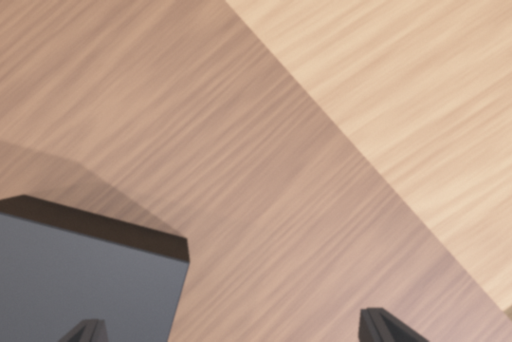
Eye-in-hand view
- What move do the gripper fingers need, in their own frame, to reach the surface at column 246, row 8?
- The fingertips need to go 0.6 inches right, 2.6 inches up and 7.7 inches forward.
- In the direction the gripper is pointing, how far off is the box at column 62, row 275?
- Approx. 2.9 inches.
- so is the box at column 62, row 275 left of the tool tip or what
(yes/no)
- yes
